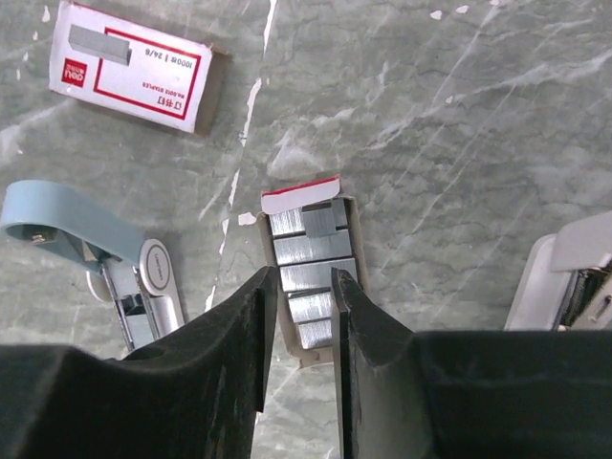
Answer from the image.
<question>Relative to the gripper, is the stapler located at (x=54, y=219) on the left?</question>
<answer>Yes</answer>
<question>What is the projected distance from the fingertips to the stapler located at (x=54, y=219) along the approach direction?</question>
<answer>About 0.2 inches.</answer>
